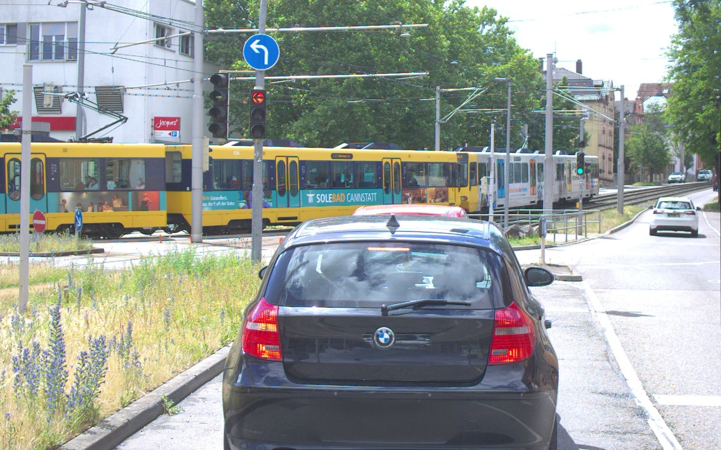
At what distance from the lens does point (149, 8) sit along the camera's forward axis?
70733 millimetres

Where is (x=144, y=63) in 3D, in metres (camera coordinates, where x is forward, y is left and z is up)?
(70.75, 11.78, 8.57)

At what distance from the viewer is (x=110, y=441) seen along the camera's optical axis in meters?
7.80

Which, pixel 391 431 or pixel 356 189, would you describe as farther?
pixel 356 189

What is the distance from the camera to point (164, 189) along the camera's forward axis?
152 ft

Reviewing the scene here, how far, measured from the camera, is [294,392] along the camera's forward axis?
6018 millimetres

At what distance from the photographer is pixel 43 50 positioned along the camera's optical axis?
72780mm

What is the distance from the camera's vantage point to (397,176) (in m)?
56.9

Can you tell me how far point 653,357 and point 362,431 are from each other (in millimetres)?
7450

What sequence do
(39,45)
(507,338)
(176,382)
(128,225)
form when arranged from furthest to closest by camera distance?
(39,45)
(128,225)
(176,382)
(507,338)

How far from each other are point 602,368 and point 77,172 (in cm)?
3489

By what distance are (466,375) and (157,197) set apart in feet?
134

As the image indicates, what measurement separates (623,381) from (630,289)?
11.2 metres

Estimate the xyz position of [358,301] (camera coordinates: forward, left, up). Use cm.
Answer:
(664, 0, -42)

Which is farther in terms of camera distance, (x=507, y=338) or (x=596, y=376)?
(x=596, y=376)

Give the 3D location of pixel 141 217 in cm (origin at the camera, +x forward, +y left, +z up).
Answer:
(4586, 773, 10)

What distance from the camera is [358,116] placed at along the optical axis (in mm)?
74102

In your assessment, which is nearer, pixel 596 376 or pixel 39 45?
pixel 596 376

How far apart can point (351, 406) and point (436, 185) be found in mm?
53518

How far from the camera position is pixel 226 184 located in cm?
4807

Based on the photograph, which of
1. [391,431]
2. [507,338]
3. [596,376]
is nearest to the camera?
[391,431]

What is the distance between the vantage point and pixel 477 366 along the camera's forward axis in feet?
19.8

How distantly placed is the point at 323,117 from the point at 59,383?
67122 mm
